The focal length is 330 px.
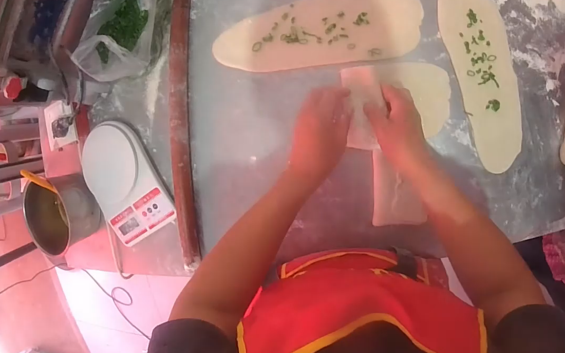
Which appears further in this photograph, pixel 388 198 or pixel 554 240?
pixel 554 240

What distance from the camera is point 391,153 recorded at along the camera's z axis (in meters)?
0.367

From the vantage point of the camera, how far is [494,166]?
456 mm

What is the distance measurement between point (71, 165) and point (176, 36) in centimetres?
39.0

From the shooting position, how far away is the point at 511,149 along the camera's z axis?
0.445m

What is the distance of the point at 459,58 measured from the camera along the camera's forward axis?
430mm

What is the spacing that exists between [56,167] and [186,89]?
0.387 metres

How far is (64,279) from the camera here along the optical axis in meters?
1.560

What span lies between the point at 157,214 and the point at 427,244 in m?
0.473

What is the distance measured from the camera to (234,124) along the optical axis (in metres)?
0.507

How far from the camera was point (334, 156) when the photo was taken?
404 mm

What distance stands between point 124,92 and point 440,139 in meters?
0.553

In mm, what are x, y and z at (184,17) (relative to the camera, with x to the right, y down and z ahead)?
(-168, -254, 466)

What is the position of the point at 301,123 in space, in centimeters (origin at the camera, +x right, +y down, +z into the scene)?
(2.4, -6.7, 40.3)

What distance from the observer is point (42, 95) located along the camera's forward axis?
370 mm

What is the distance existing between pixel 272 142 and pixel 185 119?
0.491ft

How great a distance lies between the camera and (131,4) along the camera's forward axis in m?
0.488

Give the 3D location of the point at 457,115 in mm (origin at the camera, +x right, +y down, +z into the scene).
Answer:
(272, -93, 449)

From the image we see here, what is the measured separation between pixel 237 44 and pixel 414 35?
0.913 ft
